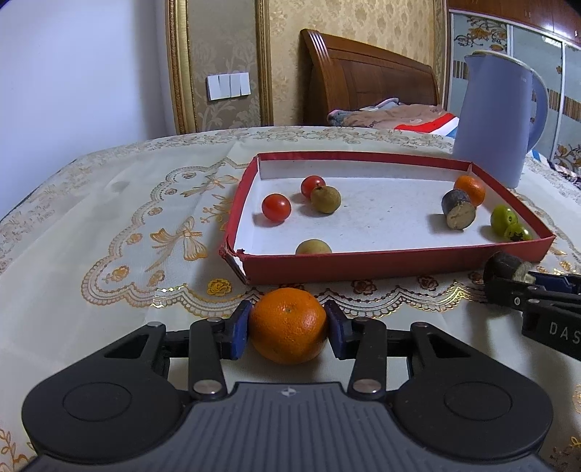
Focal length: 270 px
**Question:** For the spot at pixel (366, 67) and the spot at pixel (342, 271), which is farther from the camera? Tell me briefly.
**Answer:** The spot at pixel (366, 67) is further.

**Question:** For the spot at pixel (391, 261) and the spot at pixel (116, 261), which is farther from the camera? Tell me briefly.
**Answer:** The spot at pixel (116, 261) is further.

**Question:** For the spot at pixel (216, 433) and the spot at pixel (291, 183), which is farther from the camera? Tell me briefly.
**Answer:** The spot at pixel (291, 183) is further.

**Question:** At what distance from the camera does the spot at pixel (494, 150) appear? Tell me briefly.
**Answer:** Close to 34.0 centimeters.

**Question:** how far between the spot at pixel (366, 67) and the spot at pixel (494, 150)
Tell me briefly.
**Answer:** It comes to 124.7 centimeters.

